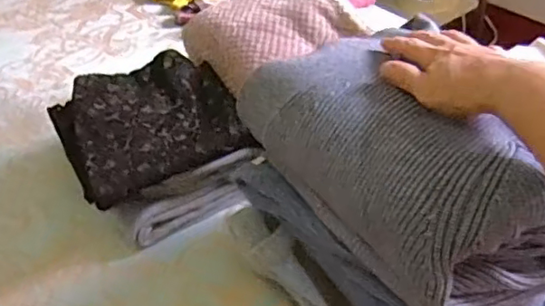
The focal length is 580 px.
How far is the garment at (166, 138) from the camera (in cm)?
80.6
